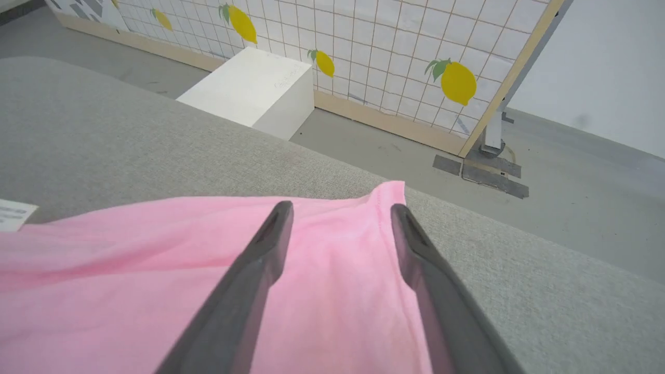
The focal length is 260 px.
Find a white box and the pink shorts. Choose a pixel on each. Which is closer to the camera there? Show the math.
White box: at (254, 88), depth ≈ 63.7 cm
Pink shorts: at (104, 269), depth ≈ 15.7 cm
Compare the depths: 15.7 < 63.7
Closer to the camera: pink shorts
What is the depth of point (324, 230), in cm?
18.0
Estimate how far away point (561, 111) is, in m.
0.667
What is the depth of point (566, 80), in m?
0.608
